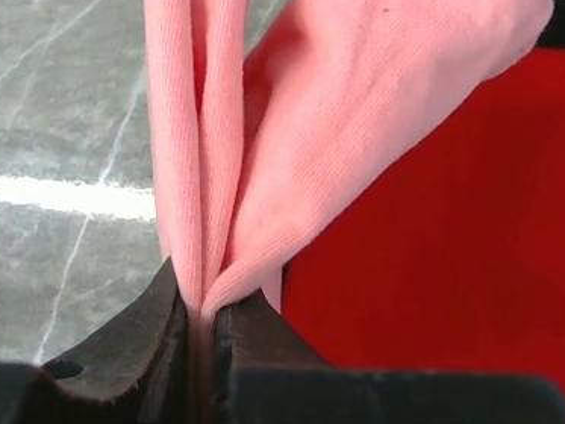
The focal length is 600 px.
In terms of distance to the camera, which is greater: pixel (352, 323) or pixel (349, 134)? Answer: Of the pair pixel (352, 323) and pixel (349, 134), the one farther out is pixel (352, 323).
In terms of distance to the camera, which is greater: pixel (197, 127) or pixel (114, 371)? Answer: Of the pair pixel (197, 127) and pixel (114, 371), the one farther out is pixel (197, 127).
In terms of distance to the camera, which is greater: pixel (277, 146) or pixel (23, 383)? Answer: Of the pair pixel (277, 146) and pixel (23, 383), the one farther out is pixel (277, 146).
So how far away from us is pixel (194, 299) in this picture? Report lengths in millimetres. Answer: Looking through the camera, pixel (194, 299) is about 107 mm away.
Compute the norm of the vector from pixel (197, 127) to pixel (352, 323). Report lengths in millimetres. Answer: Taking depth into account, pixel (197, 127) and pixel (352, 323) are 209 mm apart.
